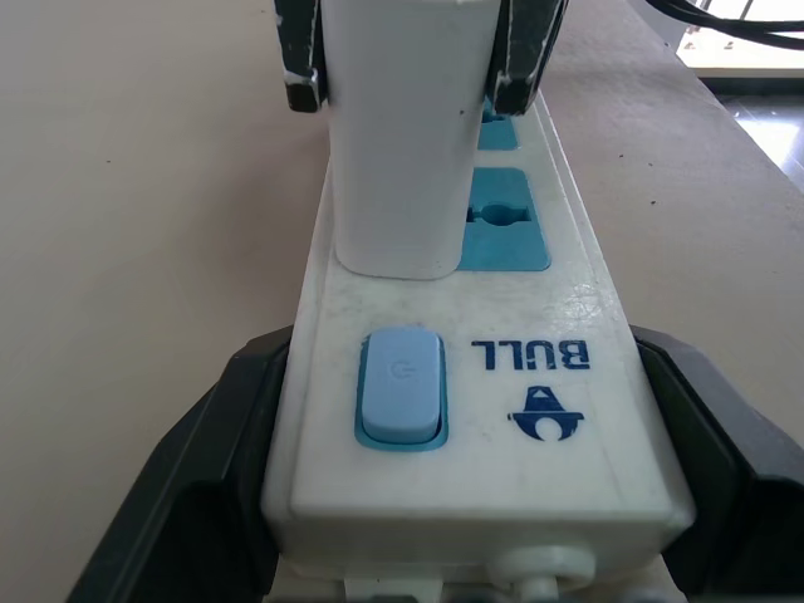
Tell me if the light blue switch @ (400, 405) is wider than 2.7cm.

no

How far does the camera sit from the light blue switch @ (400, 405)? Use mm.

71

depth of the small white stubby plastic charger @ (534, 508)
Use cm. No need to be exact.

7

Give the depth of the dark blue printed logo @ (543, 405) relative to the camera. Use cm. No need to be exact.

8

